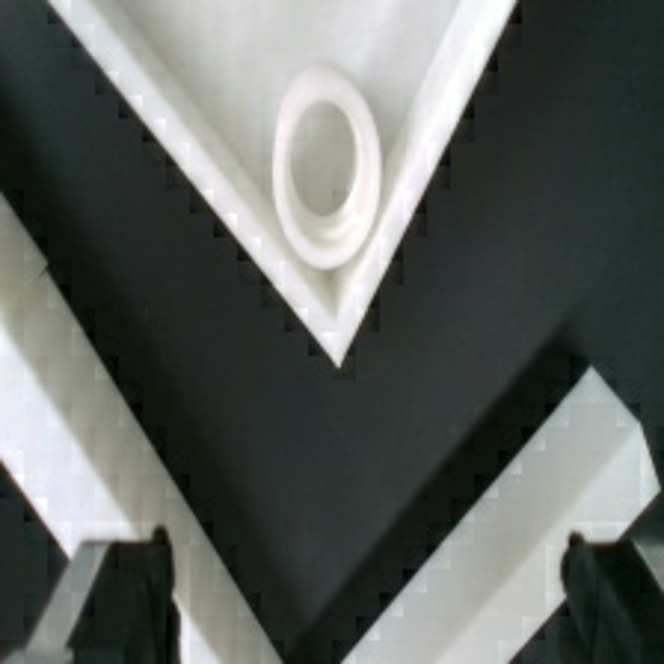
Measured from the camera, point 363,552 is 19.3 centimetres away.
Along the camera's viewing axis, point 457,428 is 18.5 centimetres out.
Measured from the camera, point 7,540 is 17.9 centimetres away.
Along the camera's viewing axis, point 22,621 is 18.7 centimetres out.
